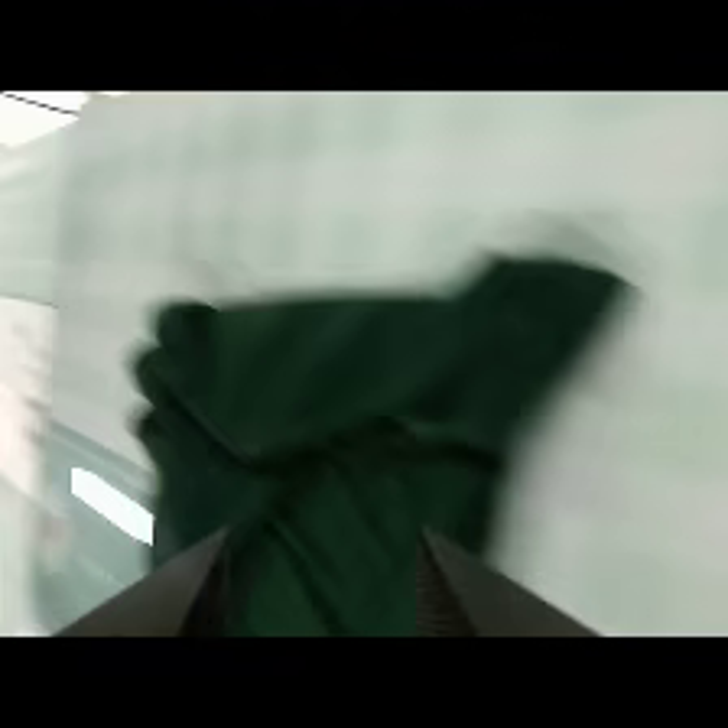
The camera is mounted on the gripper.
Q1. How far off is point (x=355, y=180) from whoever took this picture? Tell me briefly.
A1. Close to 45 cm.

Q2. Estimate how far from the lens point (x=238, y=134) is. Answer in a sentence.
A2. Point (x=238, y=134) sits about 54 cm away.

Q3. For point (x=645, y=222) and point (x=440, y=554), whose distance to the camera is larger? Answer in a sentence.
A3. My answer is point (x=645, y=222).

Q4. Range to point (x=719, y=404)? Tell me briefly.
A4. Roughly 29 cm.

Q5. In terms of distance to the camera, which is greater: point (x=300, y=199) or point (x=437, y=154)? Answer in a sentence.
A5. Point (x=300, y=199) is further.

Q6. I want to know how far point (x=719, y=404) is from point (x=355, y=180). Answer in a sentence.
A6. I'd say 25 cm.

